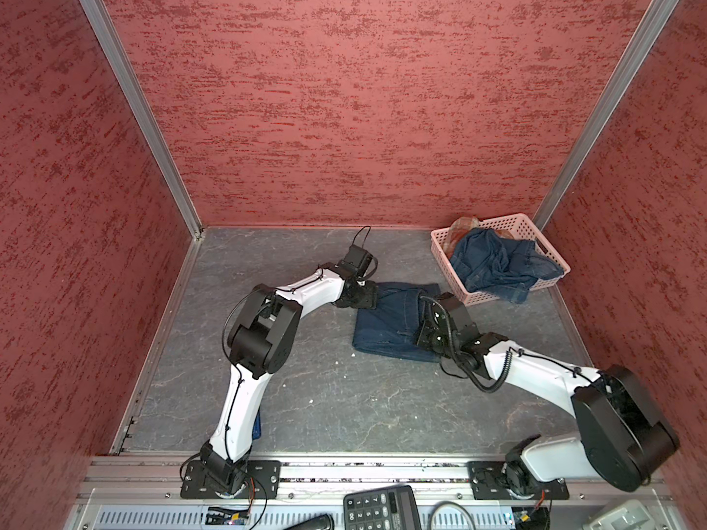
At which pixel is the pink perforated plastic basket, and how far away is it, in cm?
(522, 229), 118.9 cm
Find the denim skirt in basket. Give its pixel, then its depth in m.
(486, 260), 1.040 m
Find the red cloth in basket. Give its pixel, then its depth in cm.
(462, 224), 111.0 cm
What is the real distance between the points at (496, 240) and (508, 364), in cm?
58.1
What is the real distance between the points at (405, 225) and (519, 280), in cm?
44.6
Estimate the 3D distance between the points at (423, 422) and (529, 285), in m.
0.450
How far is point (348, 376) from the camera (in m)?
0.903
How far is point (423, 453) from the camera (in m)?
0.797
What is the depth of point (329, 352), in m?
0.946
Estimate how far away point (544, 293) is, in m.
1.085
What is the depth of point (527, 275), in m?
0.940
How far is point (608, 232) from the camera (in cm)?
93.3
